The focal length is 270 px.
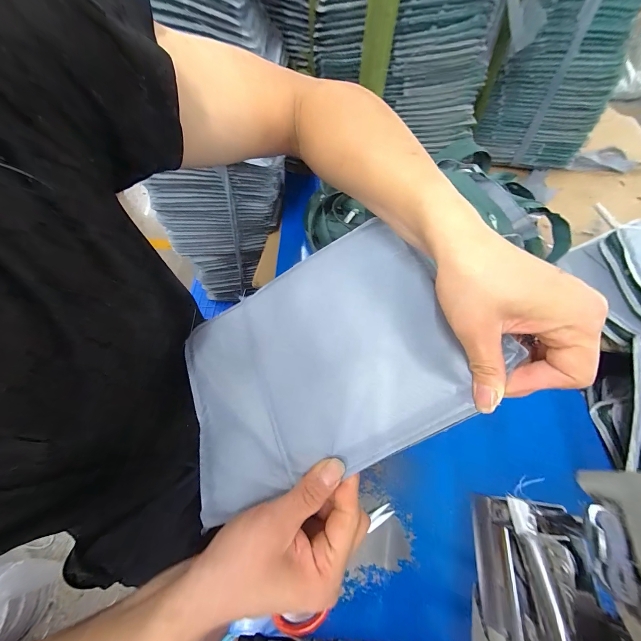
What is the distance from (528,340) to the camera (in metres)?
0.21

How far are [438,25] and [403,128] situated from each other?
393 millimetres

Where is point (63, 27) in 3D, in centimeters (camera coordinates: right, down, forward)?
(-14.6, -16.7, 15.5)

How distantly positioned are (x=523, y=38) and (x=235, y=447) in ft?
2.56

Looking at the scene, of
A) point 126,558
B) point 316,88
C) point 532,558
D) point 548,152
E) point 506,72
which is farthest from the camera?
point 548,152

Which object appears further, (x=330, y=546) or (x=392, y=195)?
(x=392, y=195)

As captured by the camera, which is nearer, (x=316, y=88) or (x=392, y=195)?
(x=392, y=195)

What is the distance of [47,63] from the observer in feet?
0.51

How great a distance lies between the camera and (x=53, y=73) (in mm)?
160

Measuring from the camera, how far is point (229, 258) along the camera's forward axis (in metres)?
0.76

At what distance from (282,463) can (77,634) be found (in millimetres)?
184

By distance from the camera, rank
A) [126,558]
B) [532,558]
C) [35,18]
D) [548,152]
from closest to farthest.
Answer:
[35,18] < [532,558] < [126,558] < [548,152]

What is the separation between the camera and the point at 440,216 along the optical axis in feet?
0.64

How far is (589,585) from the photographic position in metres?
0.18

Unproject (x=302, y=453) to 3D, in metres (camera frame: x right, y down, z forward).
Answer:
(-0.015, 0.112, 0.231)

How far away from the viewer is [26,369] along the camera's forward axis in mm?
170

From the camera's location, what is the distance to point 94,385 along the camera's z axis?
212 millimetres

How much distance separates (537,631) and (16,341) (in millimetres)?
372

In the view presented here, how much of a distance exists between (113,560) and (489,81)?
1.00 meters

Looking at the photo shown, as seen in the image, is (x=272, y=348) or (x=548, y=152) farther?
(x=548, y=152)

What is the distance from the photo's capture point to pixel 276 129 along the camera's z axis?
0.26 metres

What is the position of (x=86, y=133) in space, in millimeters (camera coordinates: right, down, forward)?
(-158, -126, 184)

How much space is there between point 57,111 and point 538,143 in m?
0.93
